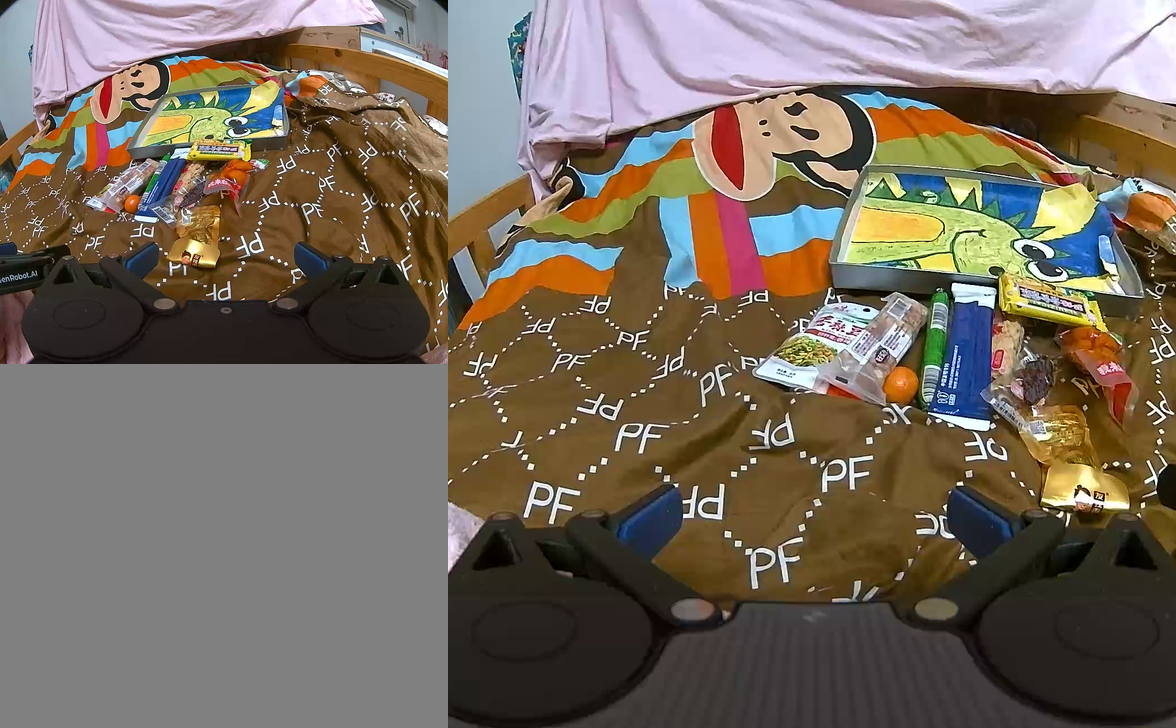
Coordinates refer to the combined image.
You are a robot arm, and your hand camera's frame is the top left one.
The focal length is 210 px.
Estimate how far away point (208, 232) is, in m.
0.270
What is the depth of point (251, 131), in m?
0.448
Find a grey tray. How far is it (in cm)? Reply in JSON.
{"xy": [134, 149], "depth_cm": 44.6}
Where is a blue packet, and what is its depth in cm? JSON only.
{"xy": [159, 190], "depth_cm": 33.4}
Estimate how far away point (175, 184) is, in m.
0.348
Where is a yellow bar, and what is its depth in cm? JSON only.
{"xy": [219, 149], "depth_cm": 36.2}
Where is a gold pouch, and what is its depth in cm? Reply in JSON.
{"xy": [197, 240], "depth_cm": 25.6}
